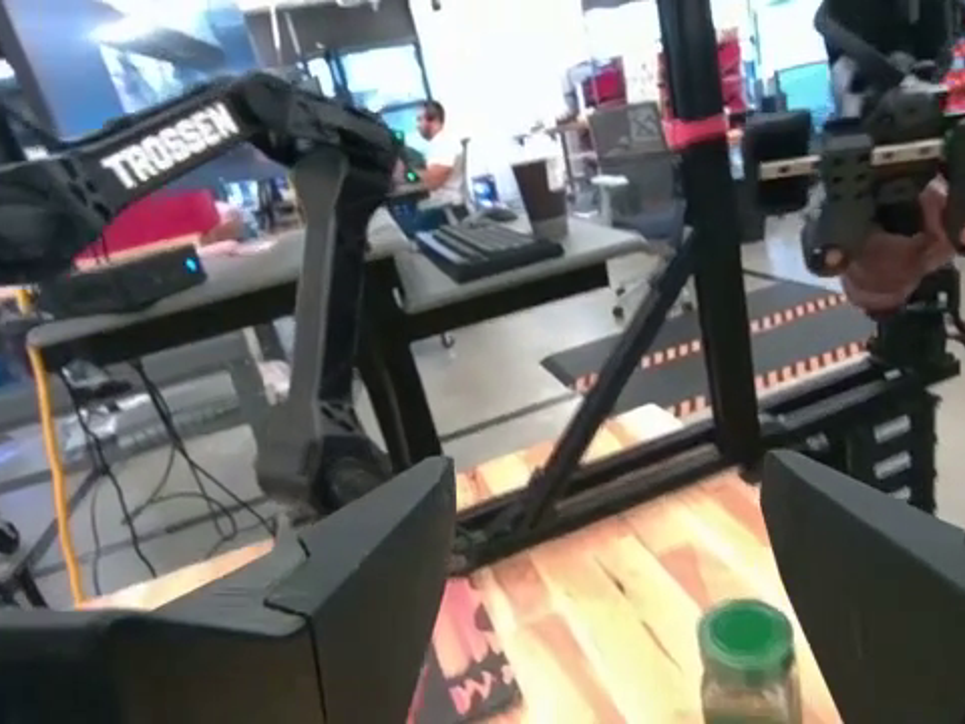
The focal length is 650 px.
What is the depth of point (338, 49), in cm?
400.5
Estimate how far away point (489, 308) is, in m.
0.91
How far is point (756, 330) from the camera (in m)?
2.97
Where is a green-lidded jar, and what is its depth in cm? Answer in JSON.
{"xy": [746, 632], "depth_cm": 30.6}
